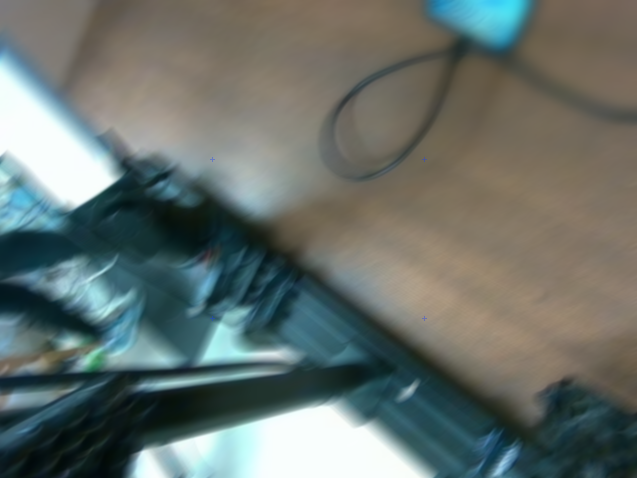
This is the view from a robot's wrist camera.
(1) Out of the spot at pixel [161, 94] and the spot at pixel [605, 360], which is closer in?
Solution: the spot at pixel [605, 360]
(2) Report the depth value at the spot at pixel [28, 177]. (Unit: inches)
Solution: 12.5in
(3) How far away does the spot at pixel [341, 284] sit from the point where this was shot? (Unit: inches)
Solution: 15.7in
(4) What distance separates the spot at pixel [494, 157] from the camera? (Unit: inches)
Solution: 13.2in
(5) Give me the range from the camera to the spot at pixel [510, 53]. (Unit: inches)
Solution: 13.4in
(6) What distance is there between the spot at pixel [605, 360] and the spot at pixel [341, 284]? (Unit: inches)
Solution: 8.4in
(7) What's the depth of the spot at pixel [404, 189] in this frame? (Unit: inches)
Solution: 14.8in
